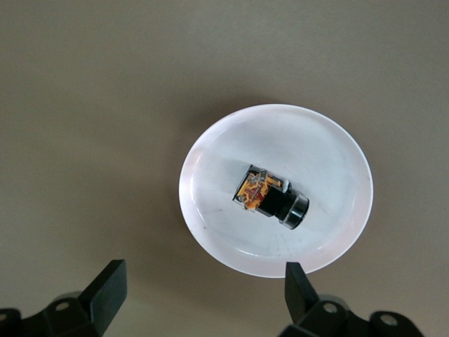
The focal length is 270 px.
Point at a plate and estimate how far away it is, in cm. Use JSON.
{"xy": [319, 150], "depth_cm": 25.6}
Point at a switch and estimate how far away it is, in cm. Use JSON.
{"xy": [270, 197], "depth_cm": 25.1}
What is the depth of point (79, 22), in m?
0.249
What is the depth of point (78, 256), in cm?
34.9
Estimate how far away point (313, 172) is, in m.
0.266
